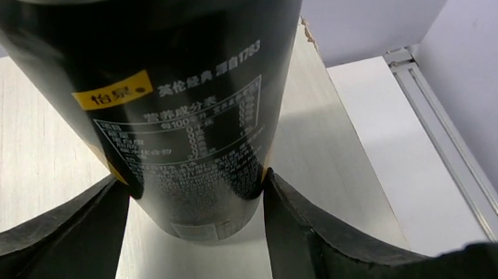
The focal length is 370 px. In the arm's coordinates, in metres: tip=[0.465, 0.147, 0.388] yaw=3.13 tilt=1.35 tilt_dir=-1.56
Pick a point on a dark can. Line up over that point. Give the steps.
Dark can: at (182, 100)
Where the gripper would land: (195, 180)
Gap right in the picture ≈ 0.008 m, after correcting for the viewing angle (in raw pixels, the point is left of the landing spot)
Gap up in the picture ≈ -0.017 m, after correcting for the viewing angle (in raw pixels, the point is above the landing spot)
Picture right, in the arm's axes = (cos(yaw), sin(yaw)) = (cos(3.13), sin(3.13)) = (-1.000, 0.012)
Picture up, in the arm's axes = (-sin(yaw), cos(yaw)) = (-0.012, -1.000)
Move = gap right * picture right + gap up * picture up = 0.008 * (-1.000, 0.012) + (-0.017) * (-0.012, -1.000) = (-0.008, 0.017) m
New position = tip + move = (0.465, 0.147) + (-0.008, 0.017) = (0.457, 0.164) m
Distance to move = sqrt((-0.008)^2 + 0.017^2) = 0.019 m
Lined up to begin with (within 0.02 m)? 0.019 < 0.02, so yes
